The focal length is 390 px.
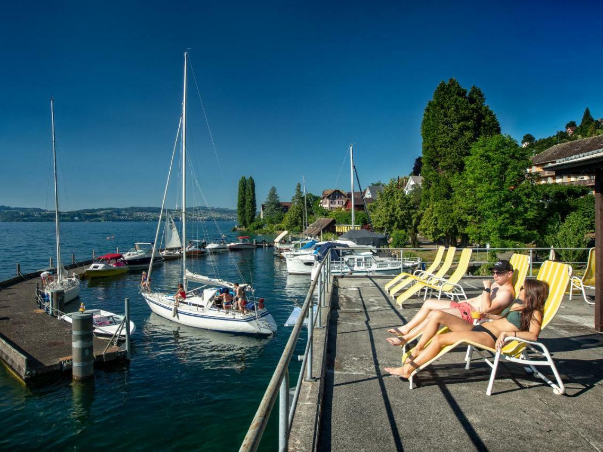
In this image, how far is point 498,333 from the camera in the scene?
14.8ft

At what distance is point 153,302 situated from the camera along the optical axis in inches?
820

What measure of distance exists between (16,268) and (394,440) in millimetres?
52860

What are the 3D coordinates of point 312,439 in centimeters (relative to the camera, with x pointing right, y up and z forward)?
(8, -168, 308)

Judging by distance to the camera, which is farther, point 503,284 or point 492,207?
point 492,207

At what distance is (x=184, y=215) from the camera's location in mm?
23132

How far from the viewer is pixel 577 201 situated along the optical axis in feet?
117

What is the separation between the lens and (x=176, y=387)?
41.2 ft

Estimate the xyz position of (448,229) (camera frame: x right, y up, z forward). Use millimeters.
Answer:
(13844, -360, 37271)

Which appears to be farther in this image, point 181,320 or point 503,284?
point 181,320

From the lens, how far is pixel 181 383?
12.9 meters

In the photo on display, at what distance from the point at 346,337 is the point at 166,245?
137 ft

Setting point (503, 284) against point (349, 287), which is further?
point (349, 287)

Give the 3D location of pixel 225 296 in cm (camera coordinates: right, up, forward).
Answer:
(-361, -333, 1835)

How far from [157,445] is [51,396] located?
4797 mm

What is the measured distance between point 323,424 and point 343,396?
60 centimetres

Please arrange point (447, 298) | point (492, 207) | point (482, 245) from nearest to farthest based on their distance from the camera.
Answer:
point (447, 298) < point (492, 207) < point (482, 245)

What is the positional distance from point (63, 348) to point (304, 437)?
561 inches

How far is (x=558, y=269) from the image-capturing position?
5.00 metres

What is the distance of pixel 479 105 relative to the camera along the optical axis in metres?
39.6

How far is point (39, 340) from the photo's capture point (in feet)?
49.0

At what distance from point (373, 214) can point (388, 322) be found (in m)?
44.2

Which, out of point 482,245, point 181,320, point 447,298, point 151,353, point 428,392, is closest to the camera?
point 428,392
